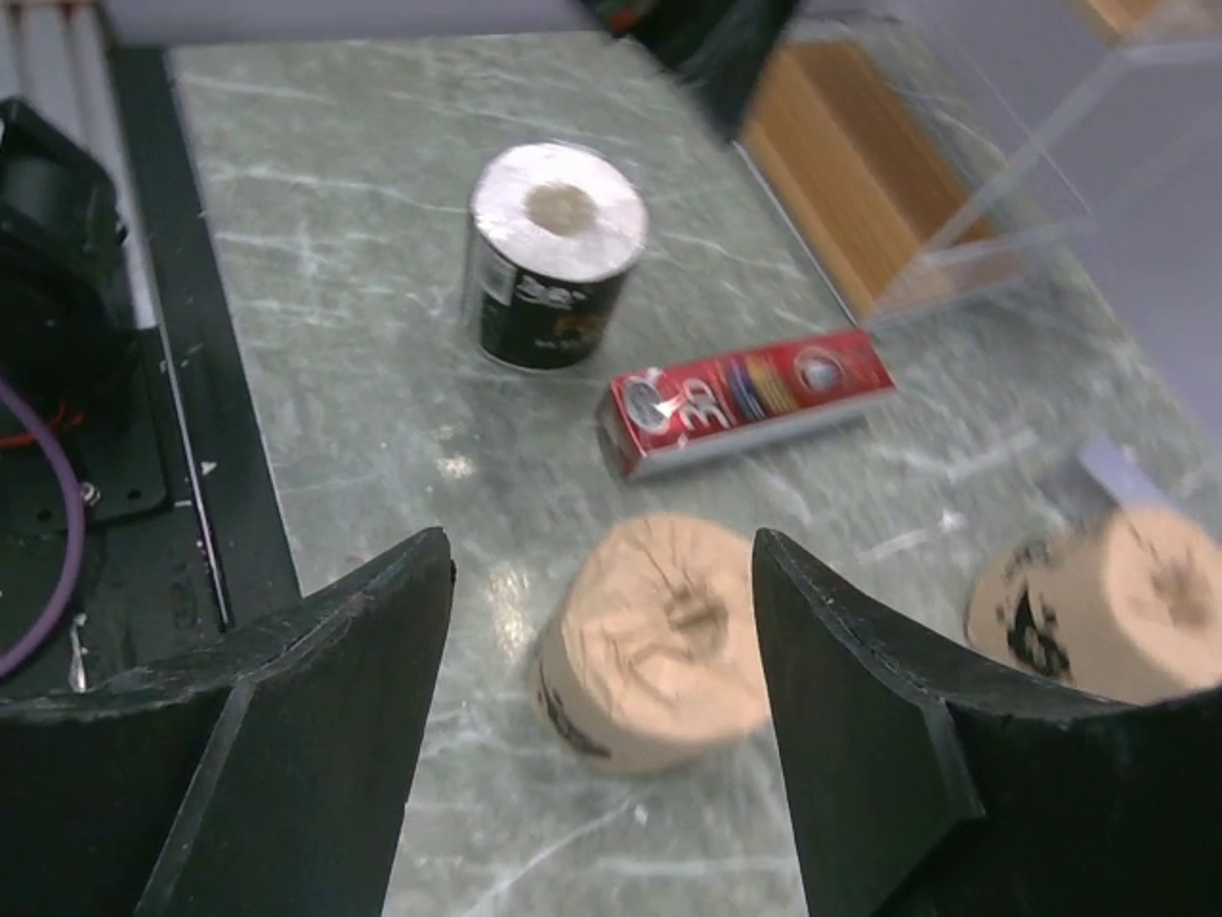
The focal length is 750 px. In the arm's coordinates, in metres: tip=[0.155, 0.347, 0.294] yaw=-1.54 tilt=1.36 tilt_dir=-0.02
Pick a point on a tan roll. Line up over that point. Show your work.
Tan roll: at (659, 640)
Going straight down, the gripper lands at: (494, 731)
Offset right in the picture ~ 0.059 m
Offset up in the picture ~ 0.024 m
Picture right, in the arm's axes = (cos(yaw), sin(yaw)) = (cos(-1.54), sin(-1.54)) = (0.031, -1.000)
Picture up, in the arm's axes = (-sin(yaw), cos(yaw)) = (1.000, 0.031)
Move = offset right * picture right + offset up * picture up = 0.059 * (0.031, -1.000) + 0.024 * (1.000, 0.031) = (0.026, -0.058) m
Target = tip + move = (0.155, 0.347) + (0.026, -0.058) = (0.181, 0.289) m
Length of the move = sqrt(0.026**2 + (-0.058)**2) = 0.064 m
Already lined up (within 0.02 m)? 0.064 >= 0.02, so no
